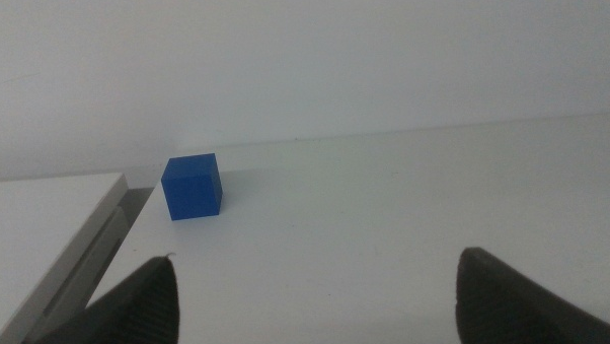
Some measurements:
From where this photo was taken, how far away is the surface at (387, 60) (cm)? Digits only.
59.1

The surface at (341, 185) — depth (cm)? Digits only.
52.0

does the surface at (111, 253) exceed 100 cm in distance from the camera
no

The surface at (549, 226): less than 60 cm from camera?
yes

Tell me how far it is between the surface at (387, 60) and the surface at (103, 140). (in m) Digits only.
0.402

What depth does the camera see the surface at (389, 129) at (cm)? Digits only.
63.6

